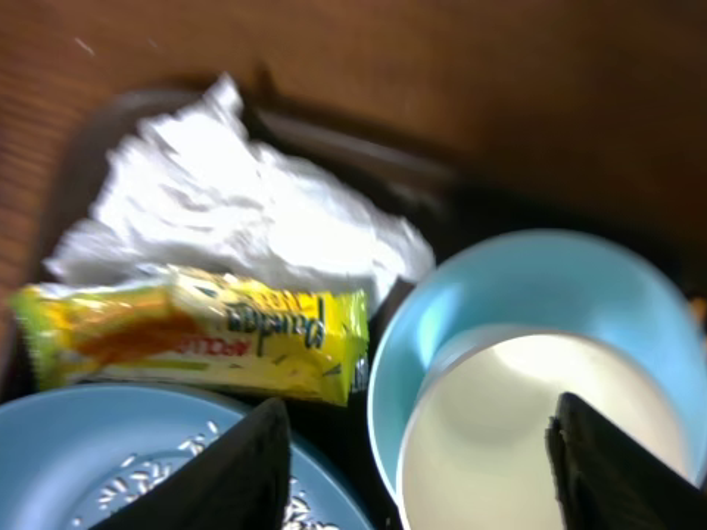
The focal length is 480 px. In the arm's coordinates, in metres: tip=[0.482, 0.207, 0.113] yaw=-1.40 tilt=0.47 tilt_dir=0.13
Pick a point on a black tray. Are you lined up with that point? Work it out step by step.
Black tray: pixel (461, 211)
Going straight down, the gripper lands at: (409, 402)
Gap right in the picture ~ 0.023 m
Gap up in the picture ~ 0.063 m
Picture right, in the arm's axes = (cos(yaw), sin(yaw)) = (cos(-1.40), sin(-1.40)) = (0.170, -0.985)
Picture up, in the arm's axes = (-sin(yaw), cos(yaw)) = (0.985, 0.170)
Move = gap right * picture right + gap up * picture up = 0.023 * (0.170, -0.985) + 0.063 * (0.985, 0.170) = (0.066, -0.012) m
New position = tip + move = (0.482, 0.207) + (0.066, -0.012) = (0.548, 0.195) m
Length of the move = sqrt(0.066**2 + (-0.012)**2) = 0.067 m
Lined up (within 0.02 m)? 0.067 >= 0.02, so no
